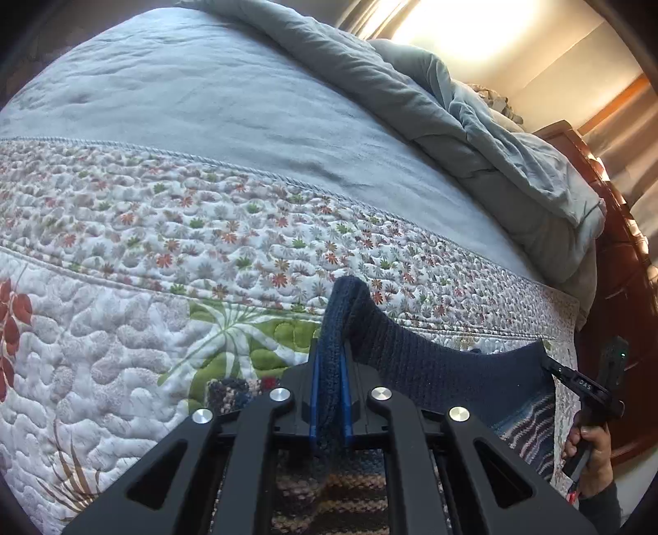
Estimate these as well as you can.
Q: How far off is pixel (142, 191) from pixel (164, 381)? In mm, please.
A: 173
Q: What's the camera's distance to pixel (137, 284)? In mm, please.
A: 151
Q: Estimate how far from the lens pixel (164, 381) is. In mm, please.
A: 133
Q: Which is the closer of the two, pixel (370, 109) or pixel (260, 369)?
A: pixel (260, 369)
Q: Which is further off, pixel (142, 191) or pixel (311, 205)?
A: pixel (311, 205)
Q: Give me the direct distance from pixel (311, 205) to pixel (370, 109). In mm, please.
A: 393
